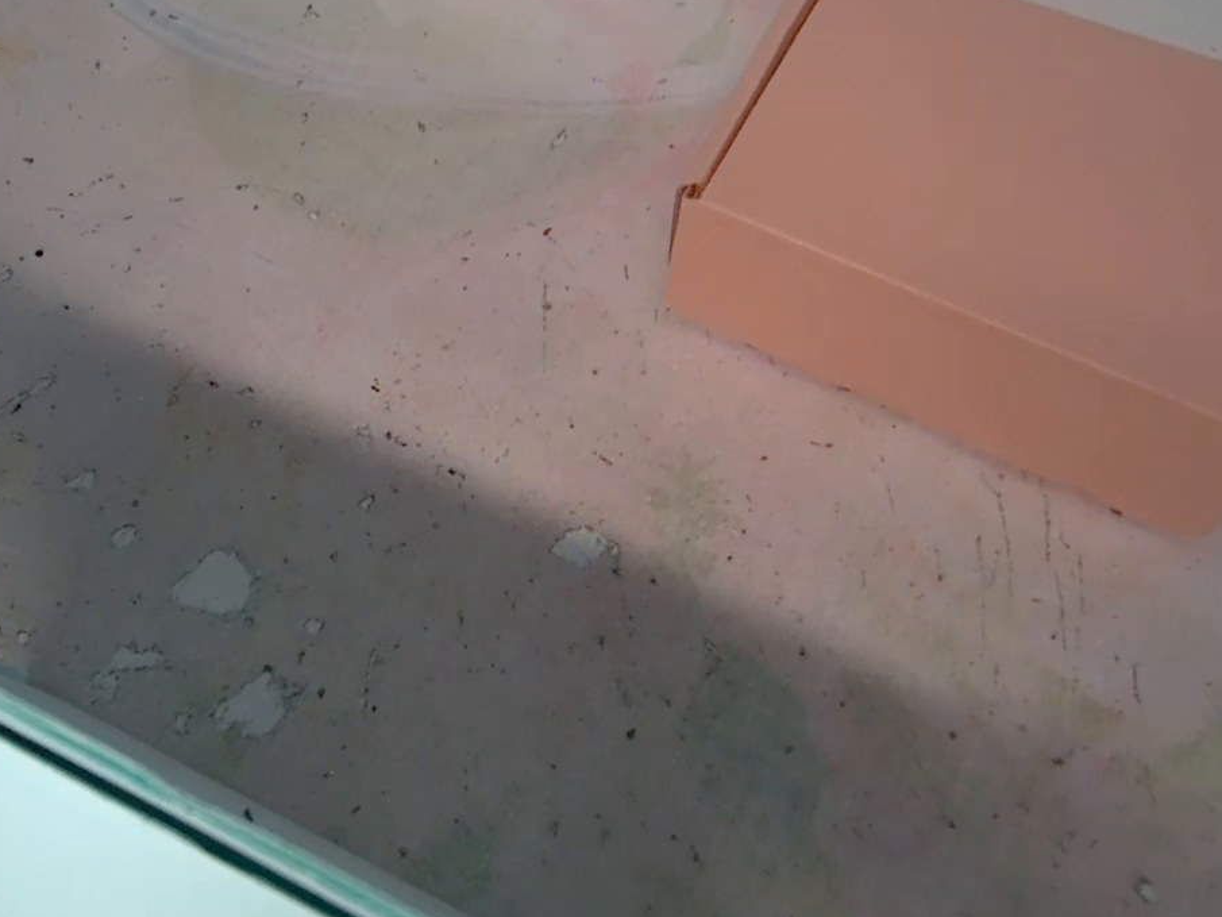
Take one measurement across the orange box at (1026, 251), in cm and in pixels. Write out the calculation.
Actual size ≈ 11.3 cm
Opposite edges: (969, 444), (1095, 25)
Apparent size = sqrt((1095 - 969)^2 + (444 - 25)^2) = 438 px
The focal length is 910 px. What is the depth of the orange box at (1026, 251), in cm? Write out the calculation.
Depth = focal length * actual size / apparent size = 910 * 11.3 / 438 = 23.5 cm
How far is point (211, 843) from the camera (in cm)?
11.7
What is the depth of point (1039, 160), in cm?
23.3
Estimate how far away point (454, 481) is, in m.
0.260
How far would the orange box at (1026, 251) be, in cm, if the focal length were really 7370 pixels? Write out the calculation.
Depth = focal length * actual size / apparent size = 7370 * 11.3 / 438 = 190.1 cm
